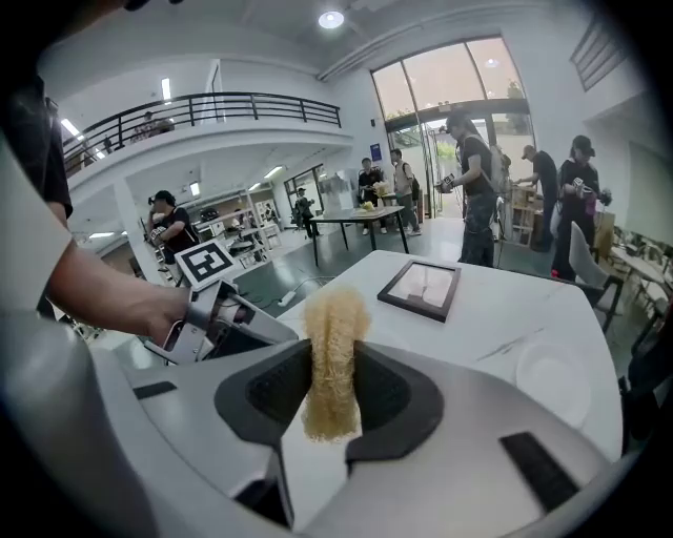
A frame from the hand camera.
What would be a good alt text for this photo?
A gripper holds a tan fibrous object over a white table in a large room where several people are standing.
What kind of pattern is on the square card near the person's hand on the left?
A black and white blocky marker pattern
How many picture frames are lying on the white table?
There is one picture frame on the white table.
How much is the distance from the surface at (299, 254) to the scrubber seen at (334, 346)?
3.28 metres
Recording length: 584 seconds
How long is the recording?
584 seconds
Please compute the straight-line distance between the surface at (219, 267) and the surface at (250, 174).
5.21 metres
